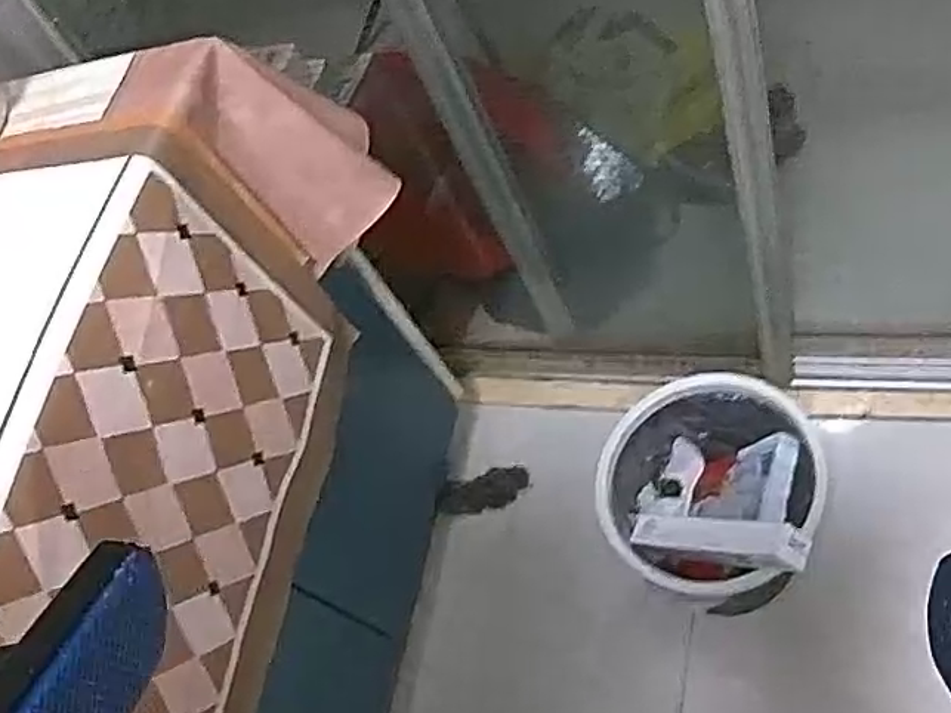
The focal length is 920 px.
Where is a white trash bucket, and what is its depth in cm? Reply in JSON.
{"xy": [607, 491], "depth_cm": 108.5}
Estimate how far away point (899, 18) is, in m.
0.84
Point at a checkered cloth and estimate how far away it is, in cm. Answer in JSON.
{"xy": [141, 410], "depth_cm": 66.6}
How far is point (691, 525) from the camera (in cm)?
101.4
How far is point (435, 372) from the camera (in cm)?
126.5
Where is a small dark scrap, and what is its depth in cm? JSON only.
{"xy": [488, 487], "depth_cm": 144.5}
